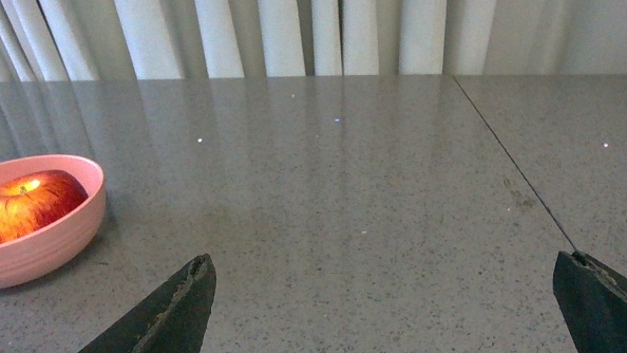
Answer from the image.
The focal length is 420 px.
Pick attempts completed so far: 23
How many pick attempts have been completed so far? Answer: 23 pick attempts
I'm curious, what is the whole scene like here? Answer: A mostly empty, speckled grey surface stretches away from the camera, with a dark seam running across its right side. A pink bowl with a shiny red and orange fruit in it is at the left edge, and pale hanging curtains or slats line the back. Two dark, textured gripper fingers reach in from the bottom corners.
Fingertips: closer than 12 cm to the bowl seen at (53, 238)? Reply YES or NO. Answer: NO.
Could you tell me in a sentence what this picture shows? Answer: A pink bowl holding a reddish-orange fruit that looks like an apple sits at the left of a speckled grey surface, with dark gripper fingers in the lower corners.
